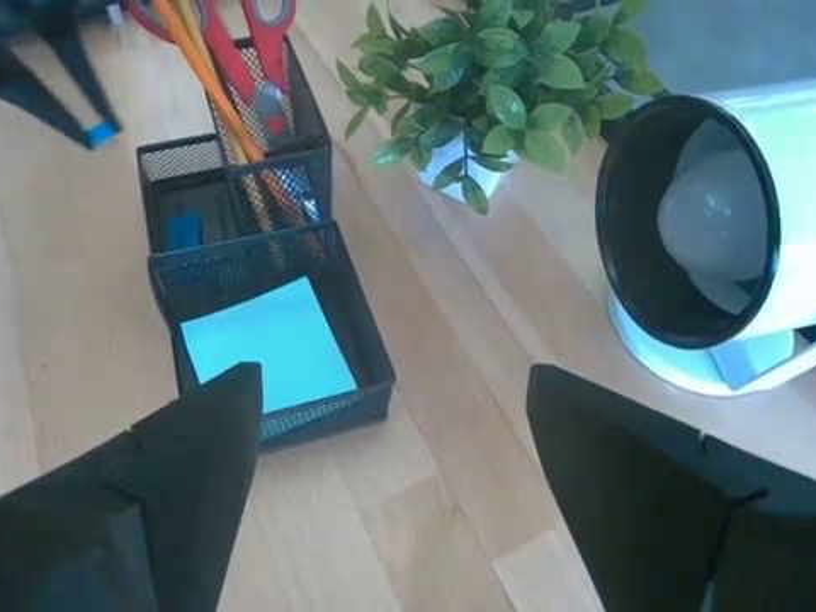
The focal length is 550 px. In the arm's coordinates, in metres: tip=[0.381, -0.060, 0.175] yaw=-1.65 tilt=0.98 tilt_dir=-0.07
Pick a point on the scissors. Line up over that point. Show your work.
Scissors: pixel (266, 94)
Spot straight below the gripper: (372, 572)
Error right in the picture ≈ -0.057 m
Error up in the picture ≈ 0.213 m
Picture right, in the arm's axes = (cos(yaw), sin(yaw)) = (cos(-1.65), sin(-1.65)) = (-0.079, -0.997)
Picture up, in the arm's axes = (-sin(yaw), cos(yaw)) = (0.997, -0.079)
Move = error right · picture right + error up · picture up = -0.057 · (-0.079, -0.997) + 0.213 · (0.997, -0.079) = (0.217, 0.040) m
Goal = tip + move = (0.381, -0.060) + (0.217, 0.040) = (0.598, -0.020) m
Distance to move = √(0.217² + 0.040²) = 0.221 m
Already lined up (within 0.02 m)? 0.221 ≥ 0.02, so no
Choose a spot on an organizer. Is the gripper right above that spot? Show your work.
Organizer: pixel (208, 277)
Spot straight below the gripper: (372, 572)
Error right in the picture ≈ -0.091 m
Error up in the picture ≈ 0.144 m
Picture right, in the arm's axes = (cos(yaw), sin(yaw)) = (cos(-1.65), sin(-1.65)) = (-0.079, -0.997)
Picture up, in the arm's axes = (-sin(yaw), cos(yaw)) = (0.997, -0.079)
Move = error right · picture right + error up · picture up = -0.091 · (-0.079, -0.997) + 0.144 · (0.997, -0.079) = (0.151, 0.079) m
Goal = tip + move = (0.381, -0.060) + (0.151, 0.079) = (0.532, 0.019) m
Distance to move = √(0.151² + 0.079²) = 0.170 m
Lined up (within 0.02 m)? 0.170 ≥ 0.02, so no
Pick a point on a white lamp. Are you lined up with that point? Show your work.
White lamp: pixel (745, 196)
Spot straight below the gripper: (372, 572)
Error right in the picture ≈ 0.152 m
Error up in the picture ≈ 0.121 m
Picture right, in the arm's axes = (cos(yaw), sin(yaw)) = (cos(-1.65), sin(-1.65)) = (-0.079, -0.997)
Picture up, in the arm's axes = (-sin(yaw), cos(yaw)) = (0.997, -0.079)
Move = error right · picture right + error up · picture up = 0.152 · (-0.079, -0.997) + 0.121 · (0.997, -0.079) = (0.109, -0.161) m
Goal = tip + move = (0.381, -0.060) + (0.109, -0.161) = (0.490, -0.221) m
Distance to move = √(0.109² + (-0.161)²) = 0.194 m
Lined up (within 0.02 m)? 0.194 ≥ 0.02, so no
